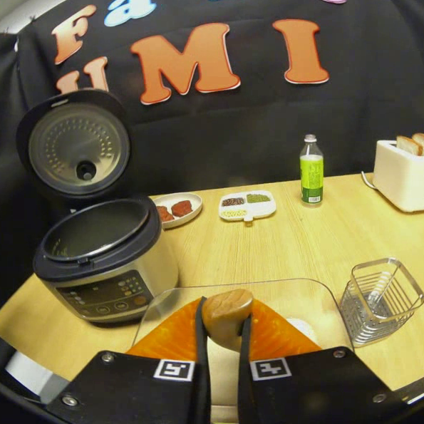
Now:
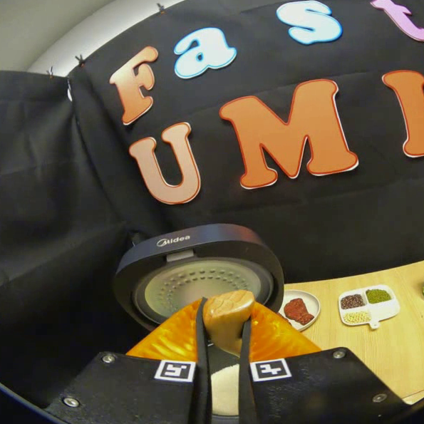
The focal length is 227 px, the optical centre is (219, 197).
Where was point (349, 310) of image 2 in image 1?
[228, 207]
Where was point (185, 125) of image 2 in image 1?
[103, 59]
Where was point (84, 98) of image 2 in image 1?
[27, 48]
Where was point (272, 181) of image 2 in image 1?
[166, 97]
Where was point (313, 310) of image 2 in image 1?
[195, 206]
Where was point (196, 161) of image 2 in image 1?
[108, 85]
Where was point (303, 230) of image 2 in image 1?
[191, 142]
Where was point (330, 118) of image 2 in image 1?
[218, 50]
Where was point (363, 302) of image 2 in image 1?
[243, 202]
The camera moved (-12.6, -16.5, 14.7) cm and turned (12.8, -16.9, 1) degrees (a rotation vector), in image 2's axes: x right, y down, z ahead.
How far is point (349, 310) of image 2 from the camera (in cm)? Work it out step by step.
Match in image 1: (228, 207)
Lens distortion: too large to triangulate
Depth by eye ~ 45.4 cm
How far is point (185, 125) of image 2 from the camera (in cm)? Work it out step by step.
Match in image 1: (103, 59)
Lens distortion: too large to triangulate
Depth by eye ~ 72.8 cm
